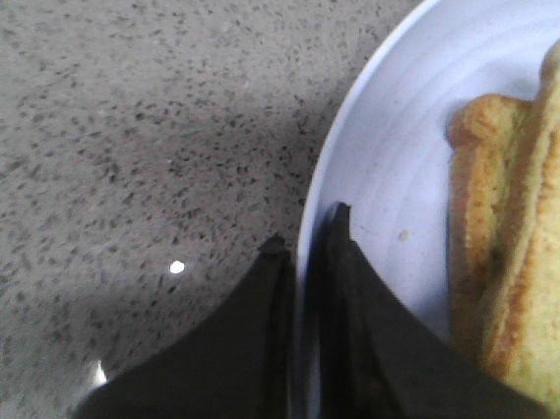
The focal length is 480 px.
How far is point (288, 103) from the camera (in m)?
0.162
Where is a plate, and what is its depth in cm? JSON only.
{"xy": [477, 38], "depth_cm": 16.8}
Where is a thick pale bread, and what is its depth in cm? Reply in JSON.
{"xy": [484, 128], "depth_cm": 14.2}
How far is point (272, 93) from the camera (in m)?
0.162
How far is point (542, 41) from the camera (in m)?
0.177
